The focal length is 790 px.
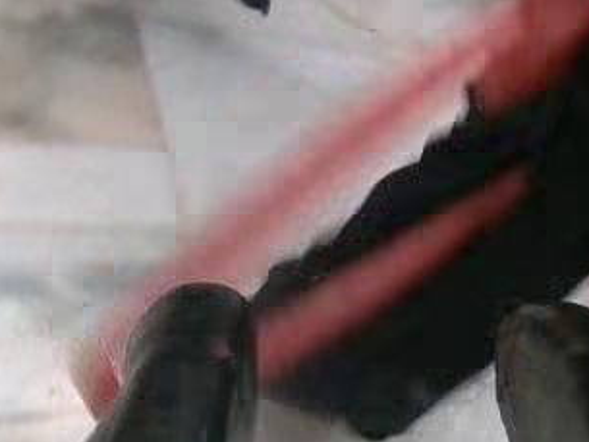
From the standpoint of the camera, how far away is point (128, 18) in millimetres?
1092

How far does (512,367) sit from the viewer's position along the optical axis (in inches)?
3.75

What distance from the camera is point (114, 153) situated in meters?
0.961

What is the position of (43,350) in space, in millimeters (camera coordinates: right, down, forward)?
(-258, 134, 814)

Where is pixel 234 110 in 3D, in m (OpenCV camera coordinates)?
(-0.076, -0.143, 1.035)

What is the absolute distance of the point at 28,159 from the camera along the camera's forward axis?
937mm

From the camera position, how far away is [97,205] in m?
0.919

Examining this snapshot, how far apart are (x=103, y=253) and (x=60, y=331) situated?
0.102 metres

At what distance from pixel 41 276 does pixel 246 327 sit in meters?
0.818

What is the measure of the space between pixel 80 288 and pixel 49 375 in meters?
0.104

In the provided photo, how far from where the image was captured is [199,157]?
3.229 ft

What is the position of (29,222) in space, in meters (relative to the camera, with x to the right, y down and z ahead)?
(-0.297, 0.003, 0.892)

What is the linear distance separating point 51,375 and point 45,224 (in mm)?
182

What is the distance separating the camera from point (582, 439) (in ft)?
0.240

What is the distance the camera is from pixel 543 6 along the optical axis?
182 millimetres

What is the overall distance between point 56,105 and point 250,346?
957mm

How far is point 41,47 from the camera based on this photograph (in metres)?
1.032
